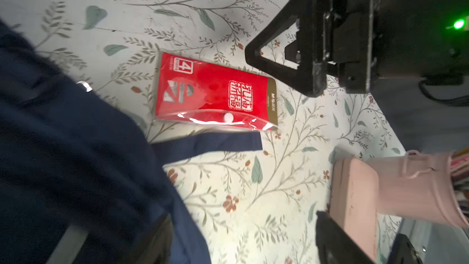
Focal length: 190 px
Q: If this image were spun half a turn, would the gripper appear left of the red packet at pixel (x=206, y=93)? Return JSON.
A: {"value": "yes"}
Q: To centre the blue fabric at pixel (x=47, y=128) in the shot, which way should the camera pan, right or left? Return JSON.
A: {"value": "left"}
